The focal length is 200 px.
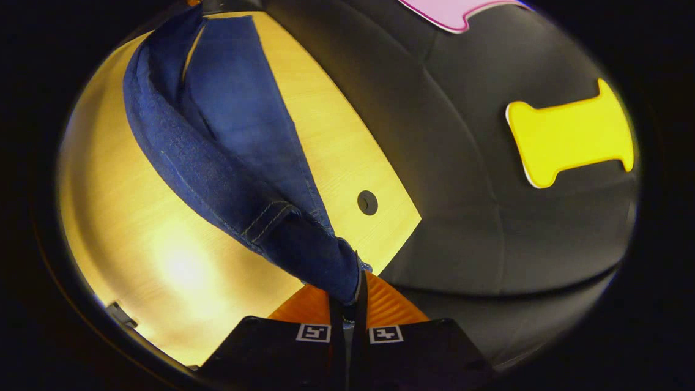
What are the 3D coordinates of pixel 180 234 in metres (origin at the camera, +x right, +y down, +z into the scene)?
(-0.220, 0.061, 0.185)

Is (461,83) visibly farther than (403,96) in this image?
No

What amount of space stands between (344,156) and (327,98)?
17.4 cm

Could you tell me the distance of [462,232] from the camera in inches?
16.06

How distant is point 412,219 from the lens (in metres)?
0.507

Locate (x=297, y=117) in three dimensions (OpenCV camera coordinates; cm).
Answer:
(-9.9, -17.7, 35.3)

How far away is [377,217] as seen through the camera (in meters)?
0.428

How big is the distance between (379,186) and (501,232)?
312 millimetres

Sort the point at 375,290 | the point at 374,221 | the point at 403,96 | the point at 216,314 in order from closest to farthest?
the point at 375,290 → the point at 216,314 → the point at 403,96 → the point at 374,221

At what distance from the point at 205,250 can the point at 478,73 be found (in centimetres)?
47.7

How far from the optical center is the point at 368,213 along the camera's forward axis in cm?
41.8

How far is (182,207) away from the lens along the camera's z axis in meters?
0.192

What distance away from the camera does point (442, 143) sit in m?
0.318

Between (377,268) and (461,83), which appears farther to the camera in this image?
(377,268)

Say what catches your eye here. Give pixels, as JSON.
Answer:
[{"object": "bunched waist", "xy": [322, 259]}, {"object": "jeans", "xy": [224, 149]}]

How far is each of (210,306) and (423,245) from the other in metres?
0.564

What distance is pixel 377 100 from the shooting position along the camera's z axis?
35.2 centimetres

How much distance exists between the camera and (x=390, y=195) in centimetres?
46.9
